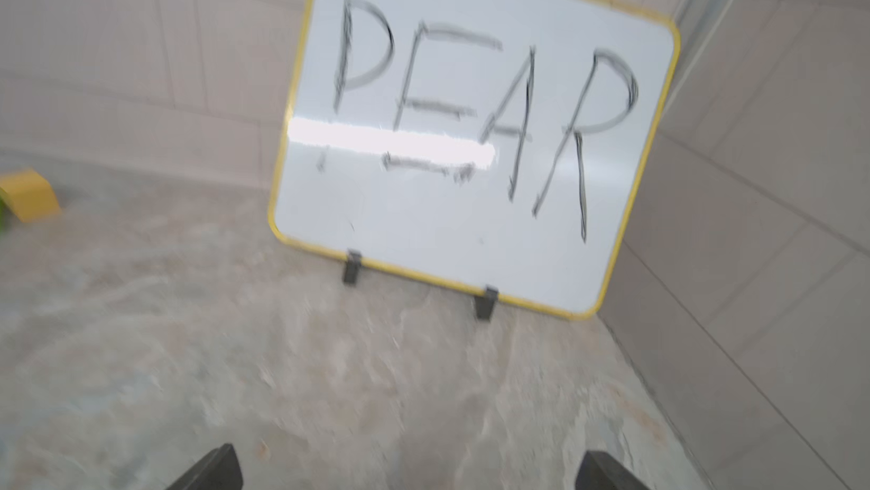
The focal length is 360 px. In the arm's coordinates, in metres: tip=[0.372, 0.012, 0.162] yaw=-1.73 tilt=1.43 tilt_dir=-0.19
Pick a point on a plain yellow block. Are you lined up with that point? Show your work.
Plain yellow block: at (25, 189)
Going straight down, the gripper lands: below the image
Offset right in the image ≈ -0.339 m
Offset up in the image ≈ 0.252 m
Image right, in the arm's axes = (cos(yaw), sin(yaw)) = (cos(-1.73), sin(-1.73)) = (-0.159, -0.987)
Image up, in the arm's axes = (-sin(yaw), cos(yaw)) = (0.987, -0.159)
Move = offset right × image right + offset up × image up = -0.339 × (-0.159, -0.987) + 0.252 × (0.987, -0.159) = (0.303, 0.295) m
New position = tip + move = (0.372, 0.012) + (0.303, 0.295) = (0.675, 0.307) m
Distance to move = √(0.303² + 0.295²) = 0.423 m
Lined up (within 0.02 m)? 0.423 ≥ 0.02, so no
